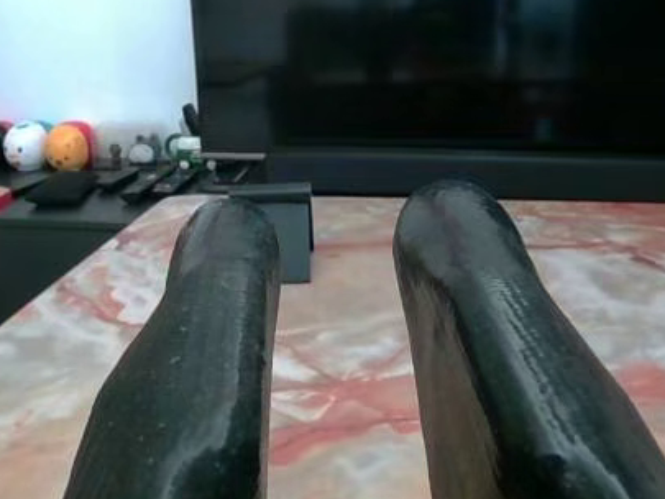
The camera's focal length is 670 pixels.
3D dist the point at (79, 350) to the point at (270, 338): 42.4 cm
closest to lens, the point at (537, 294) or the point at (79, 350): The point at (537, 294)
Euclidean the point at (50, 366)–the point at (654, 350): 40.2 cm
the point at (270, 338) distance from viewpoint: 7.6 cm
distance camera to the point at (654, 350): 45.5 cm
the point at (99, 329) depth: 48.9 cm
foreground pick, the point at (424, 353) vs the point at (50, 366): The point at (424, 353)
